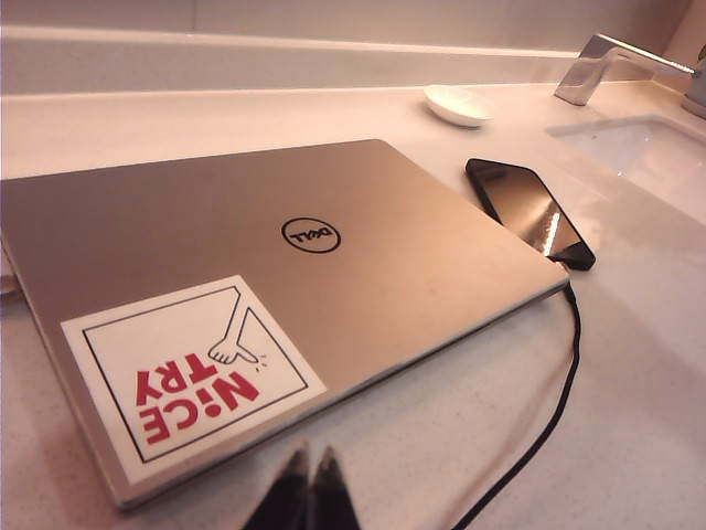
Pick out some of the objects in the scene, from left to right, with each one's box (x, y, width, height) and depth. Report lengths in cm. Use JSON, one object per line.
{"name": "silver laptop", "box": [1, 140, 566, 367], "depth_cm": 25.6}
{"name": "white soap dish", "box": [424, 85, 69, 42], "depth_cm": 67.9}
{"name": "black smartphone", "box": [466, 159, 130, 112], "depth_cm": 48.8}
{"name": "white sink", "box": [547, 115, 159, 109], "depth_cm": 75.6}
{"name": "chrome faucet", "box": [554, 34, 148, 72], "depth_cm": 84.1}

